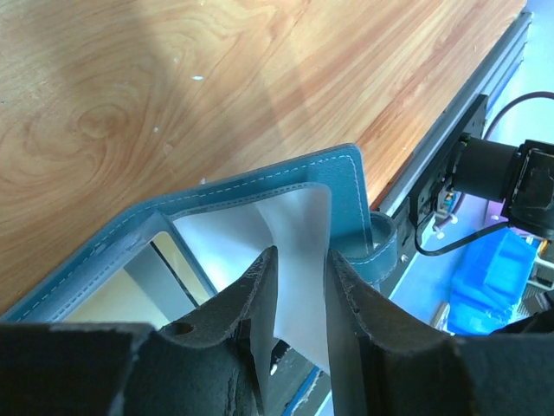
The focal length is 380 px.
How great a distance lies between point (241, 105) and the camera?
0.16 metres

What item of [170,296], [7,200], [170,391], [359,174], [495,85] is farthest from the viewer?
[495,85]

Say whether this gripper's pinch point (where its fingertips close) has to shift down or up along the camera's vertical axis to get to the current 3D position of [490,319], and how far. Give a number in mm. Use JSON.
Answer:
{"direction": "down", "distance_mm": 192}

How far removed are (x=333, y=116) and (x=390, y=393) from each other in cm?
18.3

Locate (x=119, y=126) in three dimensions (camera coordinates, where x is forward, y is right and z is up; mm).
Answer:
(124, -50, 26)

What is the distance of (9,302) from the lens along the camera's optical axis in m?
0.12

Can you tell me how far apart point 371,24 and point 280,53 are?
8.1 cm

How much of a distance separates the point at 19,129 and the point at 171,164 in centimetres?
4.9

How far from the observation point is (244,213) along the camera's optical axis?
0.452 feet

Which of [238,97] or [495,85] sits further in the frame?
[495,85]

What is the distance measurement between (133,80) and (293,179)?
0.198ft

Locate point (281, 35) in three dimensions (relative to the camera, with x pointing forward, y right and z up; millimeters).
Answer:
(165, 2, 76)

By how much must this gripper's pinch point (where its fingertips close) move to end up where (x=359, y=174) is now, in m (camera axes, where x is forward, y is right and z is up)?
(-0.017, 0.020, 0.031)

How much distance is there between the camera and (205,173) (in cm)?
15.7

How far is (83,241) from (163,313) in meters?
0.05

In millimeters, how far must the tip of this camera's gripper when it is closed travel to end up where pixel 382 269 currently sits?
34

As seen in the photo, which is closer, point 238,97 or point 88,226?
point 88,226

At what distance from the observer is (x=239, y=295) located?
9.5cm

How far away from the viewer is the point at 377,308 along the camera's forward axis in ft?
0.28

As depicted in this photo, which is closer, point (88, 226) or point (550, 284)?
point (88, 226)

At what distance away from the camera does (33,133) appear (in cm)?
10.7

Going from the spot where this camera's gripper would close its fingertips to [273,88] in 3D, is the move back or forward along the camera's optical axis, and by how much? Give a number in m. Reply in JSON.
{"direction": "forward", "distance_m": 0.022}

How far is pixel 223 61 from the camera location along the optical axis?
0.479 feet

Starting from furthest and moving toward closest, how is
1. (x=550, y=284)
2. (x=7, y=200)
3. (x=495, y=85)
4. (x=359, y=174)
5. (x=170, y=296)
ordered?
(x=550, y=284) → (x=495, y=85) → (x=170, y=296) → (x=359, y=174) → (x=7, y=200)

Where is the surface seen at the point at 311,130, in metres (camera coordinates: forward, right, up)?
(0.202, 0.019, 0.042)

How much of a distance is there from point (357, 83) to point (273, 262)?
0.474 ft

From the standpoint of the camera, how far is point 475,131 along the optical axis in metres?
0.44
